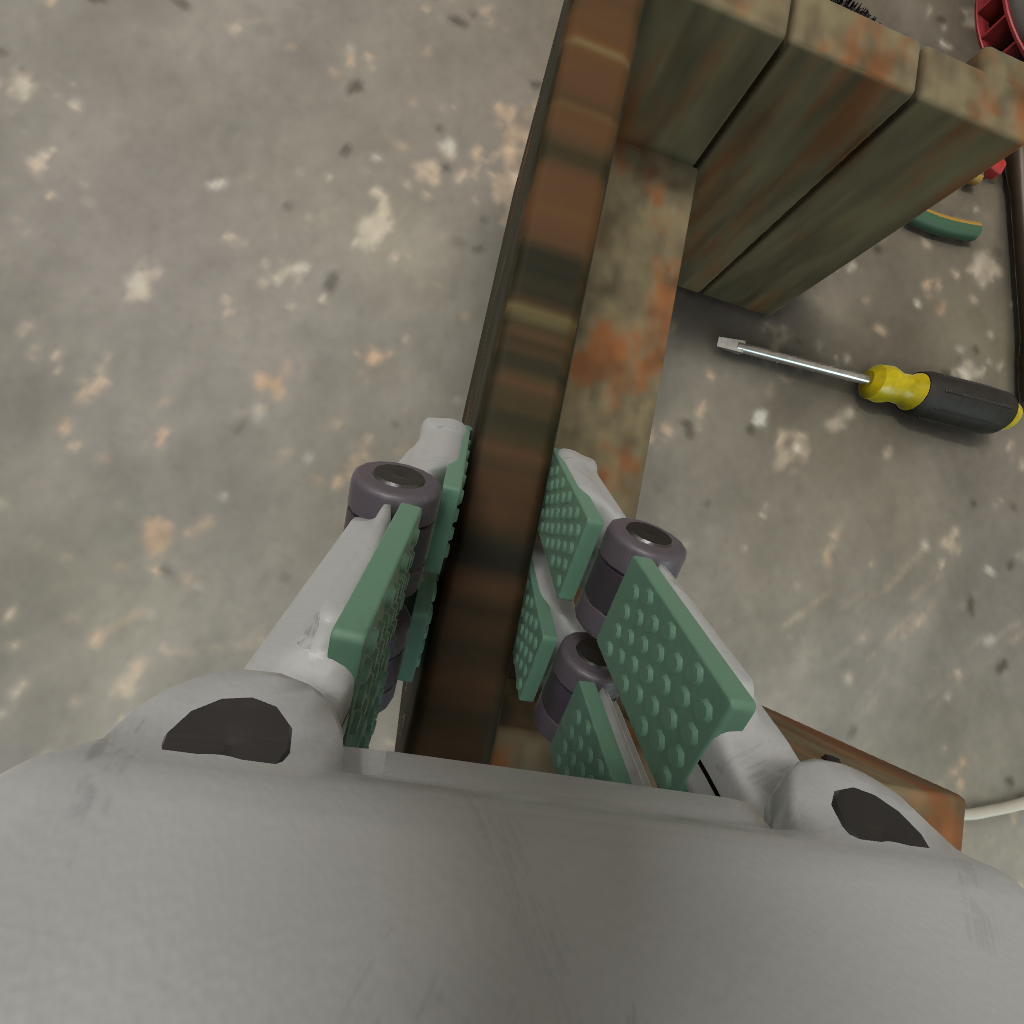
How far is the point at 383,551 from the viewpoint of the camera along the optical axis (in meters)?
0.065

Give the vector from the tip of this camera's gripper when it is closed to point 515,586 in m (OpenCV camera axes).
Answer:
(0.007, 0.010, -0.007)

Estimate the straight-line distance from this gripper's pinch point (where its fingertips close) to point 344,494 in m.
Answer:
0.158

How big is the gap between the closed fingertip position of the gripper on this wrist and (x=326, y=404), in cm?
17.8

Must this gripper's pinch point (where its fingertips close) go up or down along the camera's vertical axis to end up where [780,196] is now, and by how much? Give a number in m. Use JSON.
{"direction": "up", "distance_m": 0.152}

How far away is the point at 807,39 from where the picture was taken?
16.2cm

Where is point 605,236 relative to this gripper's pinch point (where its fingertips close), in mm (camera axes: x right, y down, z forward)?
(45, -124, 75)

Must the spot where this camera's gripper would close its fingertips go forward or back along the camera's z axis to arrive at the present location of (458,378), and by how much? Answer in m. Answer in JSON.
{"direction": "forward", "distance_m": 0.147}

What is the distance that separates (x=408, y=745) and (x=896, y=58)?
10.66 inches

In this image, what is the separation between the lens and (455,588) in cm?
11.9

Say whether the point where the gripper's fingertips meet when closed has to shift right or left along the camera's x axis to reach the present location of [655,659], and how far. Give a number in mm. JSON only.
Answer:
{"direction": "right", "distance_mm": 27}

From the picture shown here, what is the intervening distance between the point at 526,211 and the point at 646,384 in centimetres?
9.2

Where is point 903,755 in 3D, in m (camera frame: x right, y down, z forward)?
(0.241, 0.150, 0.299)

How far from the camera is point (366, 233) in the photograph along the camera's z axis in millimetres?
275

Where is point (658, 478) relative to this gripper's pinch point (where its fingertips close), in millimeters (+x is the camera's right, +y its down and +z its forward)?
(93, -29, 161)

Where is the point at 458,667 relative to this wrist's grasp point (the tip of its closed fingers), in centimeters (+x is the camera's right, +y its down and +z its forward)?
(-0.7, 2.9, -1.1)

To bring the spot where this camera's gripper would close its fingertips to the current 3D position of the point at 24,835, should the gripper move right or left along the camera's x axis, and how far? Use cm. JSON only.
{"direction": "left", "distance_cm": 2.0}

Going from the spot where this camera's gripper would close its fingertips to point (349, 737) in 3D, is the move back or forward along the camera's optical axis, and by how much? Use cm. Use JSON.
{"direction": "back", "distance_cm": 7.0}

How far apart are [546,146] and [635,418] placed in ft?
0.328

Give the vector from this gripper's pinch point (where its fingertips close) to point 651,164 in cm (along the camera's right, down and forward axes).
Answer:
(6.6, -15.9, 8.2)
